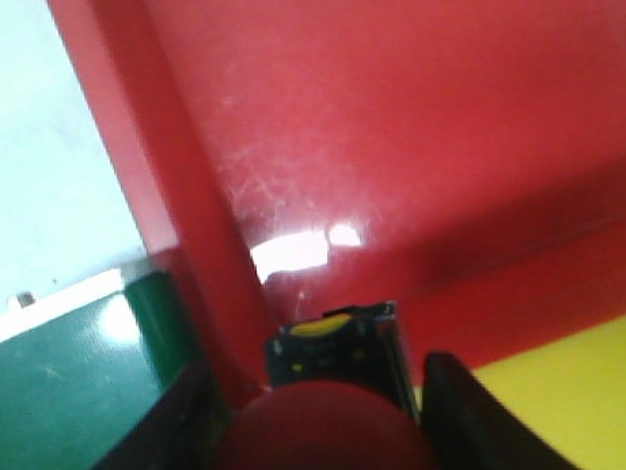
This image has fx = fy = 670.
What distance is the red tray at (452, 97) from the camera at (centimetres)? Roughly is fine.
Maybe 24cm.
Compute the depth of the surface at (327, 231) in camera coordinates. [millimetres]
Its depth is about 243mm.
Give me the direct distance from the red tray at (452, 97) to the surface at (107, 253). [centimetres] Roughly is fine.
Just about 14cm.
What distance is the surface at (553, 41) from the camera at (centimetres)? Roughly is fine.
Estimated at 23cm.
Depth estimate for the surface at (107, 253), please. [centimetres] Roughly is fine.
I'd say 26cm.
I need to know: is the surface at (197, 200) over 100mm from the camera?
Yep.
